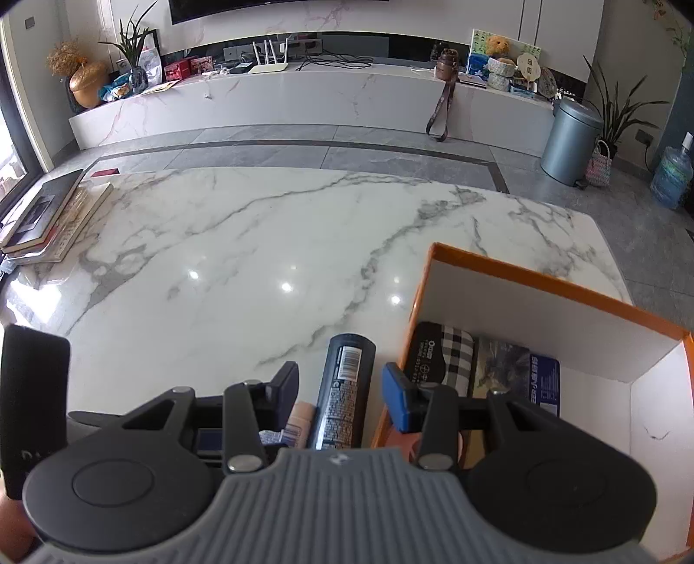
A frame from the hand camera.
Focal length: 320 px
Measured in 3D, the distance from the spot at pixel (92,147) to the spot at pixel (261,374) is 261.7 cm.
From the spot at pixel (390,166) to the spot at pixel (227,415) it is 136.5 cm.
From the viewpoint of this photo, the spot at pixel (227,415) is 7.3 cm away.
